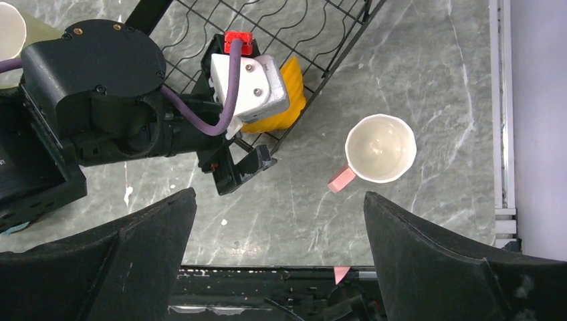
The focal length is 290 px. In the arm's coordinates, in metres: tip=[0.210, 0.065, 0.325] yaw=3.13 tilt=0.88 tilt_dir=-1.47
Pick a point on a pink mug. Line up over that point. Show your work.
Pink mug: at (380, 148)
Where the gripper would land: (311, 170)
Offset right in the picture ≈ 0.102 m
Offset up in the picture ≈ 0.034 m
Picture right, in the arm's axes = (cos(yaw), sin(yaw)) = (cos(3.13), sin(3.13)) = (-1.000, 0.012)
Picture up, in the arm's axes = (-sin(yaw), cos(yaw)) = (-0.012, -1.000)
Move = offset right × picture right + offset up × picture up = 0.102 × (-1.000, 0.012) + 0.034 × (-0.012, -1.000) = (-0.102, -0.033) m
Target = tip + move = (0.210, 0.065) + (-0.102, -0.033) = (0.108, 0.032) m
Distance to move = √((-0.102)² + (-0.033)²) = 0.107 m
Lined up already (within 0.02 m)? 0.107 ≥ 0.02, so no
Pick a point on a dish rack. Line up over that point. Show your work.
Dish rack: at (307, 29)
Where the gripper would land: (311, 170)
Offset right in the picture ≈ -0.006 m
Offset up in the picture ≈ 0.219 m
Picture right, in the arm's axes = (cos(yaw), sin(yaw)) = (cos(3.13), sin(3.13)) = (-1.000, 0.012)
Picture up, in the arm's axes = (-sin(yaw), cos(yaw)) = (-0.012, -1.000)
Move = offset right × picture right + offset up × picture up = -0.006 × (-1.000, 0.012) + 0.219 × (-0.012, -1.000) = (0.003, -0.219) m
Target = tip + move = (0.210, 0.065) + (0.003, -0.219) = (0.213, -0.154) m
Distance to move = √(0.003² + (-0.219)²) = 0.219 m
Lined up already (within 0.02 m)? 0.219 ≥ 0.02, so no
